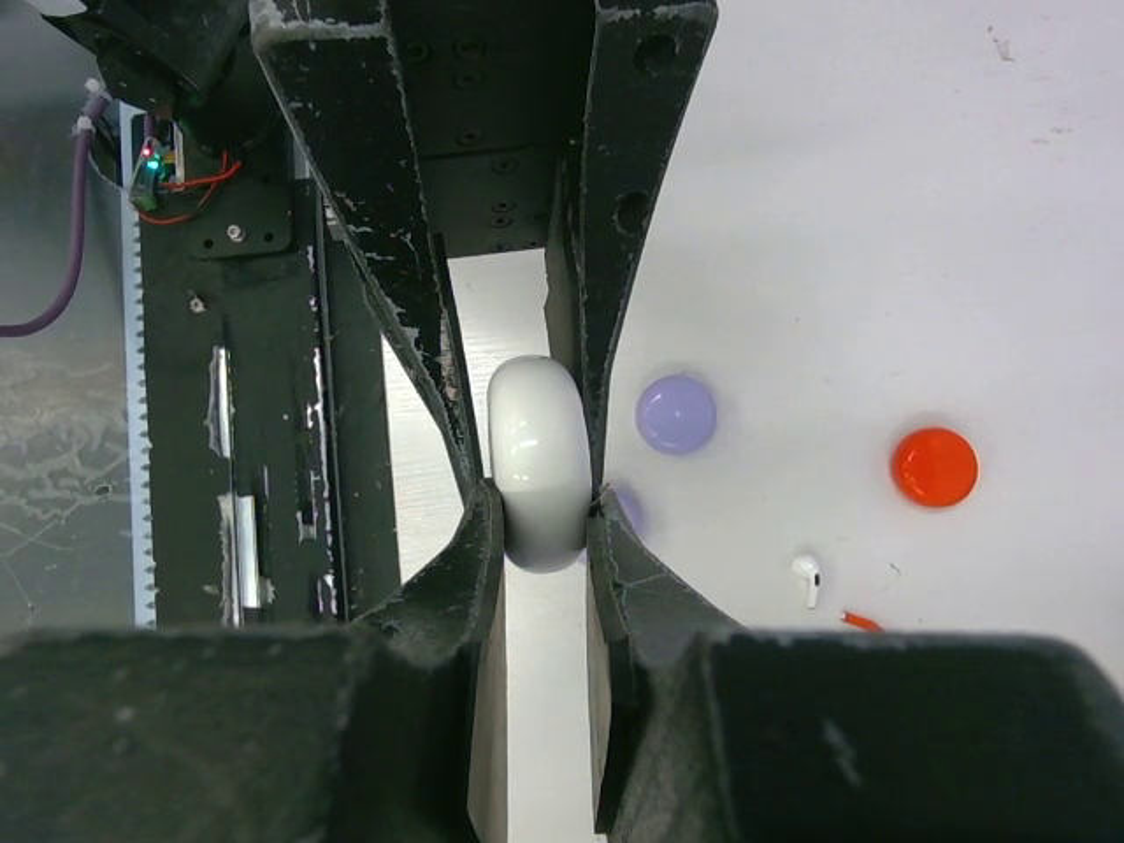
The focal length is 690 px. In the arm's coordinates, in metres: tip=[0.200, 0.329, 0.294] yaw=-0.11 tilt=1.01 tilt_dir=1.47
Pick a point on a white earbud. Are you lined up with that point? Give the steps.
White earbud: at (805, 566)
Going straight down, the gripper lands at: (553, 501)
Gap right in the picture: about 0.151 m
Gap up in the picture: about -0.037 m
Picture right, in the arm's axes = (cos(yaw), sin(yaw)) = (cos(-0.11), sin(-0.11)) = (0.994, -0.110)
Picture up, in the arm's axes = (-sin(yaw), cos(yaw)) = (0.110, 0.994)
Move = gap right * picture right + gap up * picture up = 0.151 * (0.994, -0.110) + (-0.037) * (0.110, 0.994) = (0.146, -0.053) m
New position = tip + move = (0.200, 0.329) + (0.146, -0.053) = (0.346, 0.276) m
Length of the move = sqrt(0.146^2 + (-0.053)^2) = 0.155 m
Lined up (within 0.02 m)? 0.155 >= 0.02, so no
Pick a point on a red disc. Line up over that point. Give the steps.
Red disc: at (935, 466)
Going straight down, the gripper lands at: (553, 501)
Gap right in the picture: about 0.226 m
Gap up in the picture: about 0.024 m
Picture right, in the arm's axes = (cos(yaw), sin(yaw)) = (cos(-0.11), sin(-0.11)) = (0.994, -0.110)
Picture up, in the arm's axes = (-sin(yaw), cos(yaw)) = (0.110, 0.994)
Move = gap right * picture right + gap up * picture up = 0.226 * (0.994, -0.110) + 0.024 * (0.110, 0.994) = (0.227, -0.001) m
New position = tip + move = (0.200, 0.329) + (0.227, -0.001) = (0.427, 0.328) m
Length of the move = sqrt(0.227^2 + (-0.001)^2) = 0.227 m
Lined up before the move (within 0.02 m)? 0.227 >= 0.02, so no
